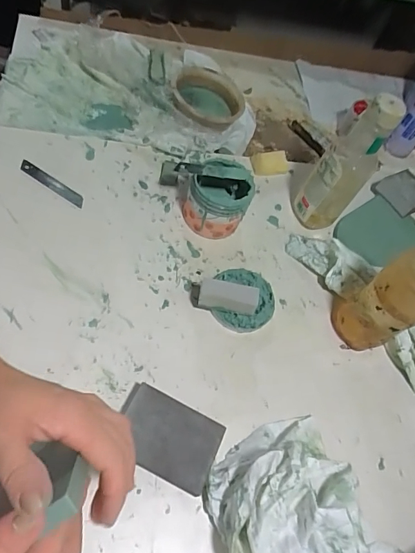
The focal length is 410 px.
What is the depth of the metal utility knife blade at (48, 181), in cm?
53.8
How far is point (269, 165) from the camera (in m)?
0.631
